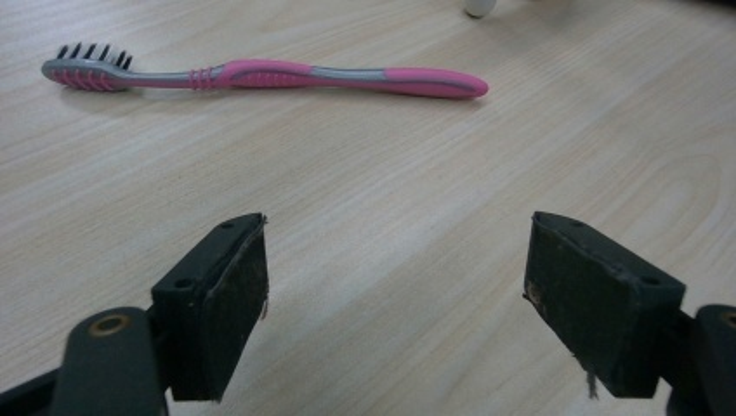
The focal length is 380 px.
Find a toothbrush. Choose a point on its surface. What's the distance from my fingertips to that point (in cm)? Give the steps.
Where the fingertips would meet: at (400, 233), depth ≈ 11.4 cm
Toothbrush: at (87, 66), depth ≈ 14.6 cm
Ahead = object depth - fingertip depth = 14.6 - 11.4 = 3.2 cm
Right of the fingertips ≈ -11.9 cm
Down from the fingertips ≈ -6.3 cm
Distance = √(ahead² + right² + down²) = √(3.2² + (-11.9)² + (-6.3)²) = 13.8 cm
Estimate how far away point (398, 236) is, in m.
0.14
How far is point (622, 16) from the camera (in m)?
0.23
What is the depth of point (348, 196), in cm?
14.5
